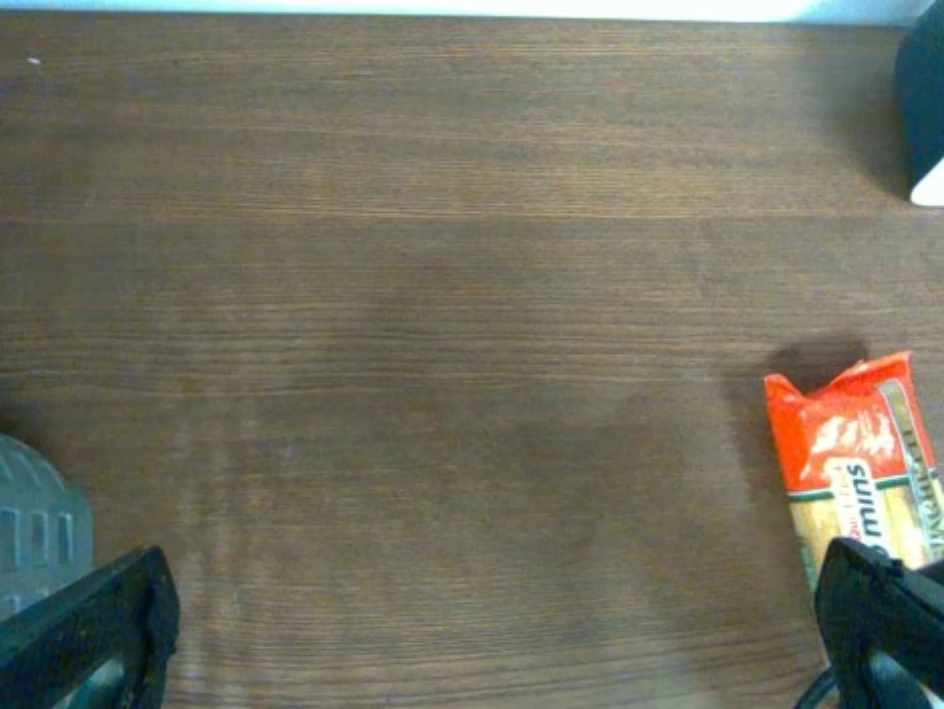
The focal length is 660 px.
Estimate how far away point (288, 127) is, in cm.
40.8
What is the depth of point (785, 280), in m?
0.406
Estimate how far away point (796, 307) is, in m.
0.403
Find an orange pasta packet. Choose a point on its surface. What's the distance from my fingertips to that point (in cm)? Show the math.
Where the fingertips would meet: pixel (496, 579), depth: about 9.5 cm
Orange pasta packet: pixel (854, 448), depth: about 33.1 cm
Forward = object depth - fingertip depth = 33.1 - 9.5 = 23.6 cm
Right of the fingertips: about 18.0 cm
Down from the fingertips: about 1.7 cm
Distance = sqrt(forward^2 + right^2 + down^2) = sqrt(23.6^2 + 18.0^2 + 1.7^2) = 29.7 cm
